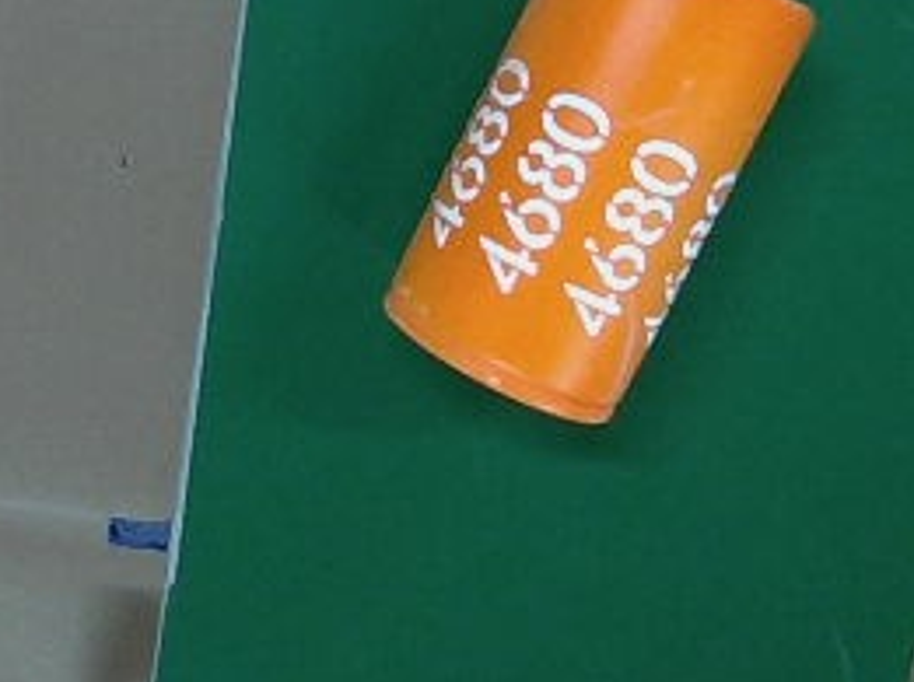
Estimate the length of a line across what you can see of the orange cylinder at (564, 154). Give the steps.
Actual size ≈ 4.6 cm
Edges: (473, 108), (708, 226)
Size in pixels = √((708 − 473)² + (226 − 108)²) = 263 px
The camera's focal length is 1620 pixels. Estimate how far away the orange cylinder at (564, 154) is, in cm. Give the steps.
Depth = focal length × actual size / size in pixels = 1620 × 4.6 / 263 = 28.3 cm
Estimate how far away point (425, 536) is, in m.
0.31
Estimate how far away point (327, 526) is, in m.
0.31
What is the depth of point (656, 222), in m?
0.28
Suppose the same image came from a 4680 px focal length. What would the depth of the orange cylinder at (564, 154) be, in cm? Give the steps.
Depth = focal length × actual size / size in pixels = 4680 × 4.6 / 263 = 81.9 cm
